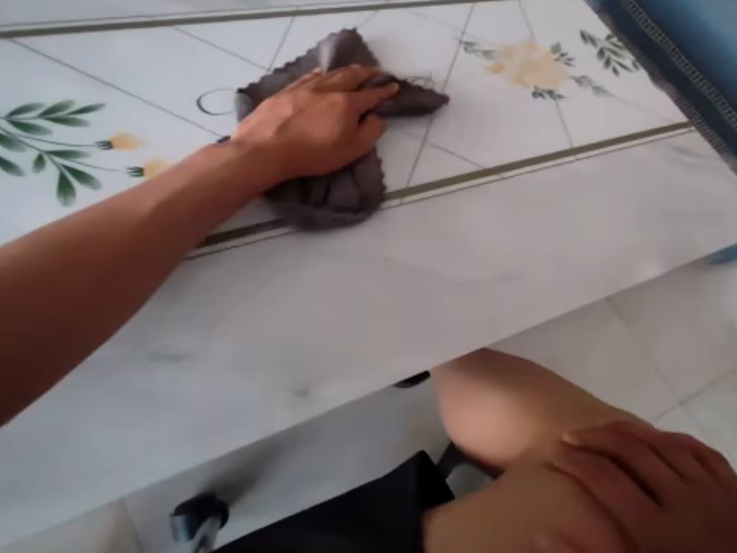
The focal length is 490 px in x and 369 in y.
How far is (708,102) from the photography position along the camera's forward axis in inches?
26.44

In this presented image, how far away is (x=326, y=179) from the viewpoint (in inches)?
14.60

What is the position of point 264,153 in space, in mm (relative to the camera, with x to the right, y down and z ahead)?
(-71, -111, 325)

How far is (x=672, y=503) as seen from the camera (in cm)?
27.2

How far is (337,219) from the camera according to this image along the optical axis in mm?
357

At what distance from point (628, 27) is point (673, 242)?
2.075 ft

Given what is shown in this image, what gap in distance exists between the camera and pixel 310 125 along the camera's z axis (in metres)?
0.33

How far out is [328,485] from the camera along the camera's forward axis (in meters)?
0.72

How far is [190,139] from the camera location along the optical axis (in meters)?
0.38

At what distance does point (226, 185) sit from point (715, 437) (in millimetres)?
992

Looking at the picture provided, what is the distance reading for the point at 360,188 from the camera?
1.231 ft

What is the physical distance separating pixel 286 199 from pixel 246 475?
0.56m

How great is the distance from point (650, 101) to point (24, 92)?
59.1cm

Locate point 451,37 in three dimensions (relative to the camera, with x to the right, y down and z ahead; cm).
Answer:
(8.4, -32.9, 44.7)

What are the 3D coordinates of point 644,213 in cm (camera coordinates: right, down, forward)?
(26.3, -7.8, 42.9)

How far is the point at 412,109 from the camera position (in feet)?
1.30

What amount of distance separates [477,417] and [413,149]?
0.30 metres
